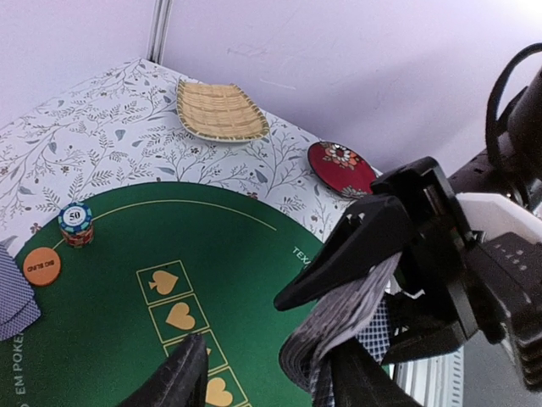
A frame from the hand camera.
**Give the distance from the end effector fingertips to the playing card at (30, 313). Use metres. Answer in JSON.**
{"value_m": 0.281}

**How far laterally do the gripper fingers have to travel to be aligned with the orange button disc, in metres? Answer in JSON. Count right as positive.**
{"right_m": -0.258}

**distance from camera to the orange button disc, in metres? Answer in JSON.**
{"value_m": 0.254}

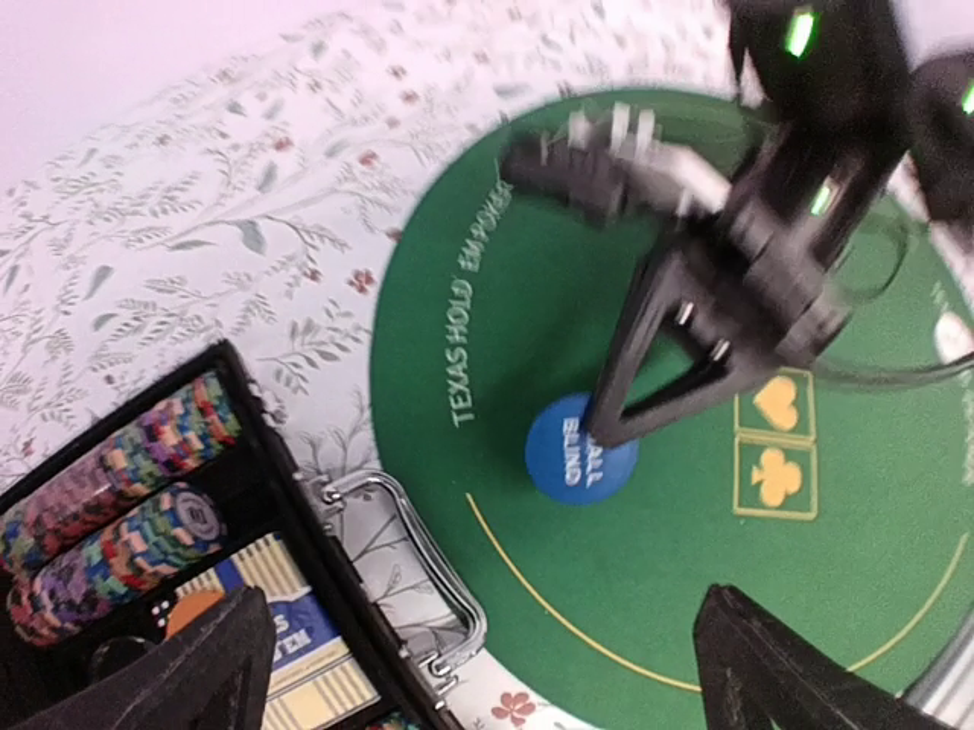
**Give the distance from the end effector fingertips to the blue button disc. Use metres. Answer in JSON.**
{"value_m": 0.127}

